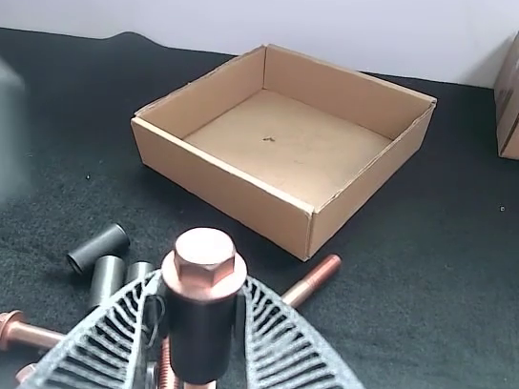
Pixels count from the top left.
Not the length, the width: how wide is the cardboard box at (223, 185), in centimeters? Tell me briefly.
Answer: The width of the cardboard box at (223, 185) is 16.9 centimeters.
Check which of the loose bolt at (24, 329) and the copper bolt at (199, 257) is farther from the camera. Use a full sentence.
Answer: For the loose bolt at (24, 329) versus the copper bolt at (199, 257), the deeper object is the loose bolt.
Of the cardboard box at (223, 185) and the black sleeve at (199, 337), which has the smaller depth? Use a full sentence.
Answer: Of the cardboard box at (223, 185) and the black sleeve at (199, 337), the camera is closer to the black sleeve.
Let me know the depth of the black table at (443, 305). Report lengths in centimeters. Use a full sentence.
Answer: The estimated depth of the black table at (443, 305) from the camera is 23.4 centimeters.
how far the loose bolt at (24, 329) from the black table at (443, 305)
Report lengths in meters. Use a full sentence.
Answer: Taking depth into account, the loose bolt at (24, 329) and the black table at (443, 305) are 0.220 meters apart.
